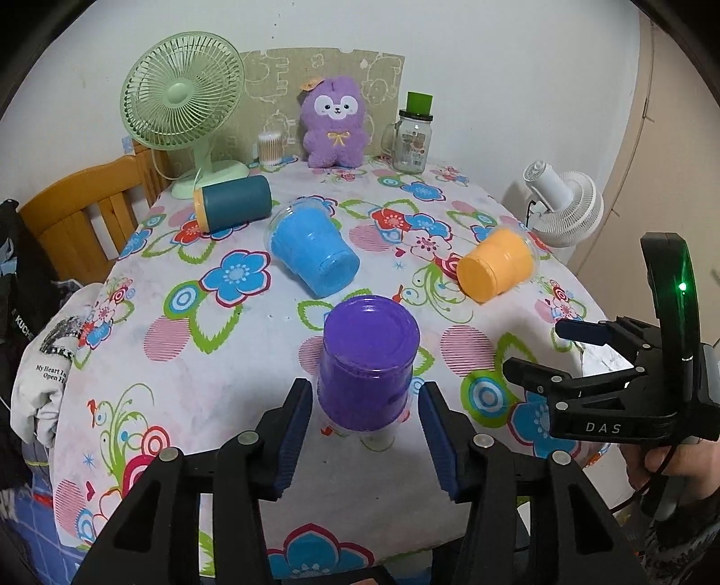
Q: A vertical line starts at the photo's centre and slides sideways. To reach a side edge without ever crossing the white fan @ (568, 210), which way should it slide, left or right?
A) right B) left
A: B) left
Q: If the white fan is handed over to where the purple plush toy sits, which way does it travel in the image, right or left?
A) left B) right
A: A) left
